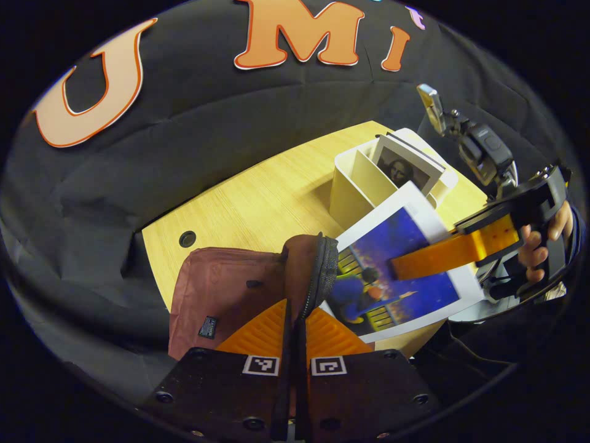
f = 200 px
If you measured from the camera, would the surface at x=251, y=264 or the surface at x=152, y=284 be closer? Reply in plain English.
I'd say the surface at x=251, y=264.
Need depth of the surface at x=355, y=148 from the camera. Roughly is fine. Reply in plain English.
It's about 0.41 meters away.
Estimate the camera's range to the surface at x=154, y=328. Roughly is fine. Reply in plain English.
0.41 meters or so.
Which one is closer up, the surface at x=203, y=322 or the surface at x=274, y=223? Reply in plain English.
Looks like the surface at x=203, y=322.
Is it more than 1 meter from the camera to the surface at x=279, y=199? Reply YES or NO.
NO
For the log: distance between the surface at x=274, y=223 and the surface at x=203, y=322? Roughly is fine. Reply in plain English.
About 0.34 meters apart.
